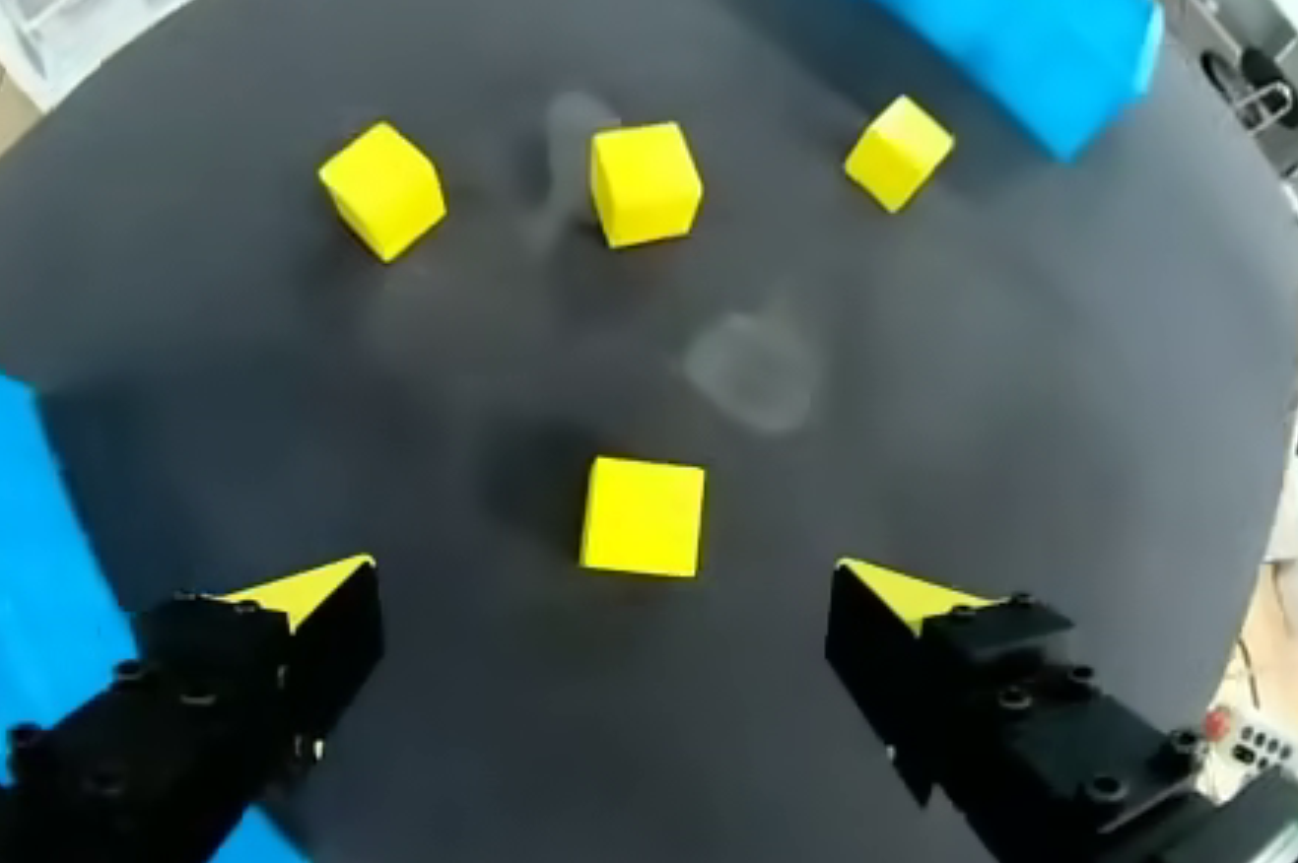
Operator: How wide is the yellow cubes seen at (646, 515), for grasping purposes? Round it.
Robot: 3 cm
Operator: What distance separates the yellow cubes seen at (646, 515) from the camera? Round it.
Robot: 16 cm.
